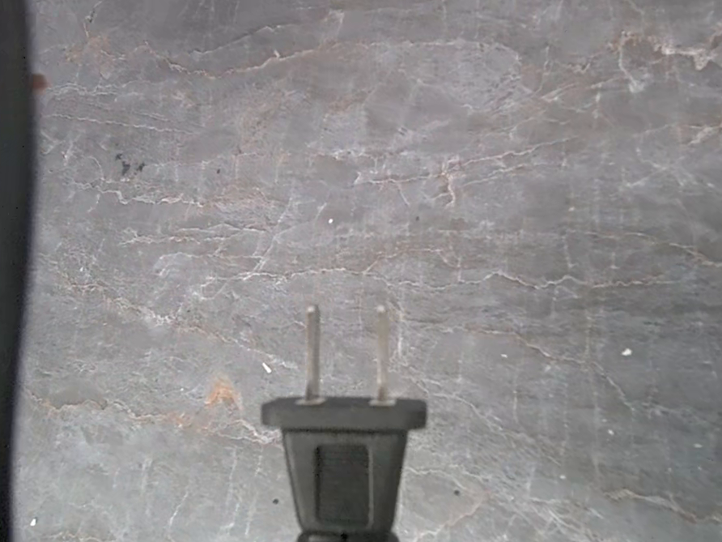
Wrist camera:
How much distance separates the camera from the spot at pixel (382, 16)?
0.29 m
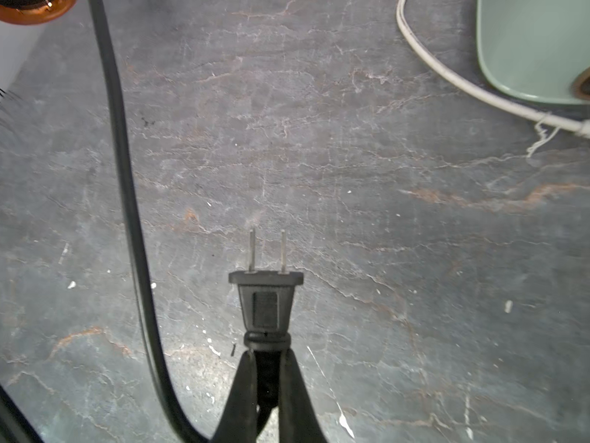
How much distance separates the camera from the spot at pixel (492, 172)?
0.23 m
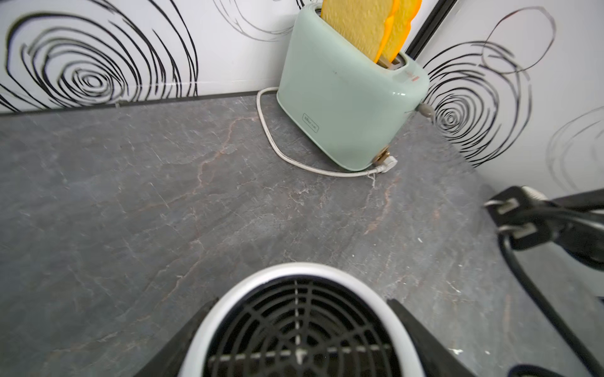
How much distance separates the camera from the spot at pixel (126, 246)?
0.23 m
